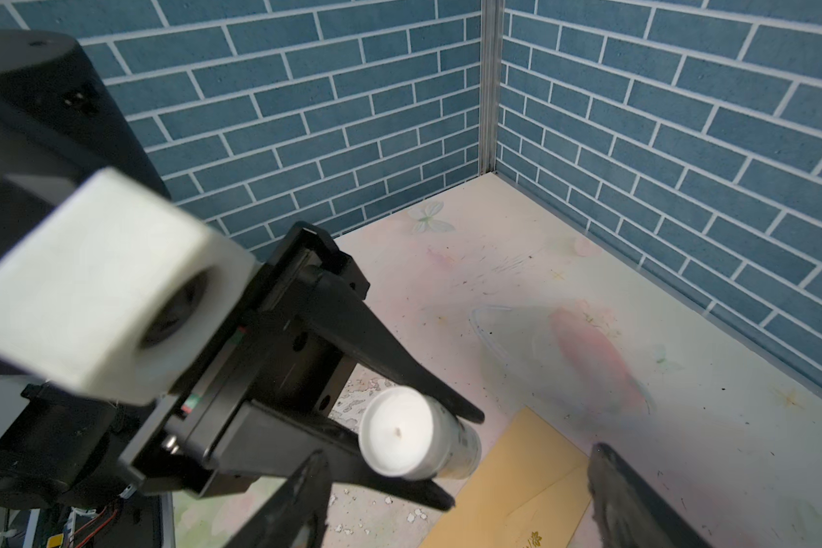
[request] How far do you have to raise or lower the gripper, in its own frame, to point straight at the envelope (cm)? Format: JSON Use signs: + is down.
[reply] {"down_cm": 27.9}
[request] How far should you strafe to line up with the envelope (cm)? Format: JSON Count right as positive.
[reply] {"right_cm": 7.7}
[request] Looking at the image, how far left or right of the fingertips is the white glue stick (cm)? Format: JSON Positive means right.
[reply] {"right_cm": -1.0}
